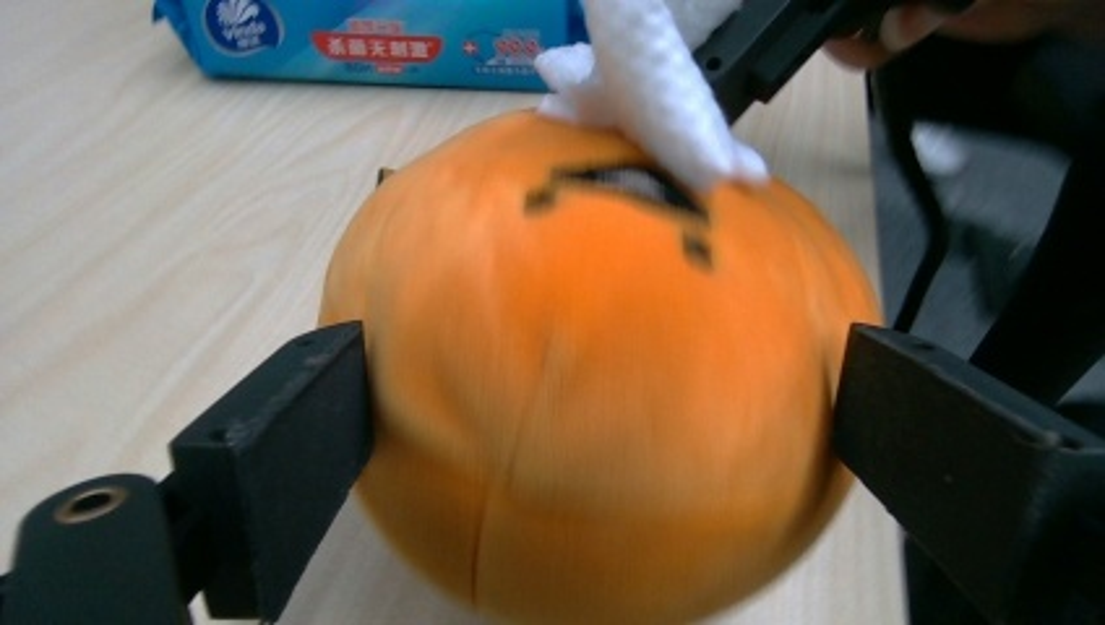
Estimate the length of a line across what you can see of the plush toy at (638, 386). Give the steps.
True span ≈ 7.4 cm
Edge pixels: (367, 342), (830, 418)
Apparent span = √((830 − 367)² + (418 − 342)²) = 469 px
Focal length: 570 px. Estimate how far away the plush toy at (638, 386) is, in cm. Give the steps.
Distance = focal length × true span / apparent span = 570 × 7.4 / 469 = 9.0 cm
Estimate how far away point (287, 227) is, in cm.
22.5
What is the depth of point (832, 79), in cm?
33.7
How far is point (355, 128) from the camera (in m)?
0.269
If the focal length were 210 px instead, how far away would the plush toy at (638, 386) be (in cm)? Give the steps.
Distance = focal length × true span / apparent span = 210 × 7.4 / 469 = 3.3 cm
